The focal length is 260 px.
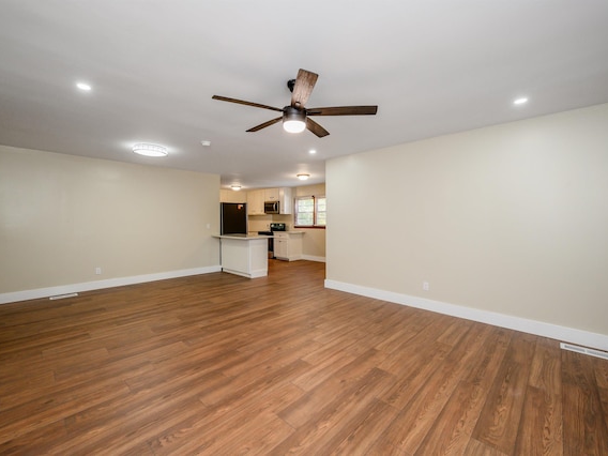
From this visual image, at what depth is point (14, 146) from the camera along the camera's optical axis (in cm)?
409

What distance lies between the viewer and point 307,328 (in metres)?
3.25

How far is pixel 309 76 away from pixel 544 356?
134 inches

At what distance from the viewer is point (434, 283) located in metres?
3.94

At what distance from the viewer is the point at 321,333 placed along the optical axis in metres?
3.10

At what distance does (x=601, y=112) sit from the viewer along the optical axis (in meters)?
2.85

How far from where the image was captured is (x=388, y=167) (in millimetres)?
4384

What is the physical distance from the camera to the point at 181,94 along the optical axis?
2498 millimetres

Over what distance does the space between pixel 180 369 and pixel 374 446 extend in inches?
66.9

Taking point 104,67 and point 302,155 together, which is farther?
point 302,155

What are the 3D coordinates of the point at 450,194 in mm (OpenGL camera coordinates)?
(2073, 482, -3791)

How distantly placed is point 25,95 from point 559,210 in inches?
225

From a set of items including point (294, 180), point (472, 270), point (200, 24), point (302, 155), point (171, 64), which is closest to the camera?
point (200, 24)

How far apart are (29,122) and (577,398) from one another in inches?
240

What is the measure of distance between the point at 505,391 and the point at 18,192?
6.91 metres

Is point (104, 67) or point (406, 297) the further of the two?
point (406, 297)

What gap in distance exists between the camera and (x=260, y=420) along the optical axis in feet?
5.71

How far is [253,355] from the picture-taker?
256 cm

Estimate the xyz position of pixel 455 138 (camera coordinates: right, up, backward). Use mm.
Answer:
(2112, 1252, -3728)

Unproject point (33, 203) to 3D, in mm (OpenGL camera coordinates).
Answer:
(-4618, 413, -4326)

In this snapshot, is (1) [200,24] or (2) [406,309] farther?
(2) [406,309]

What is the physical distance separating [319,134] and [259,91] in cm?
71

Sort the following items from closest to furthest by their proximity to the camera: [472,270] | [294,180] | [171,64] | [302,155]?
[171,64] → [472,270] → [302,155] → [294,180]
